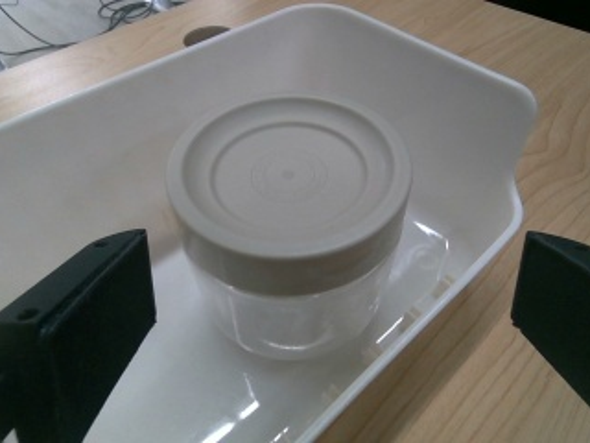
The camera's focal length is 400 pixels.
The camera sees point (384, 37) at a depth of 18 centimeters.
The scene depth at point (362, 322) is 18 centimeters.
Measured in 3D, the distance from point (384, 37) to point (231, 226) is 13 centimeters.
The distance separating point (266, 26) and point (270, 48) is roughly 1 centimeter.
Going straight from point (362, 322) to point (109, 98) covers 14 centimeters.
The distance between the lens and point (266, 26) is 19 centimeters.
The distance from the camera to point (43, 416) is 6 centimeters.
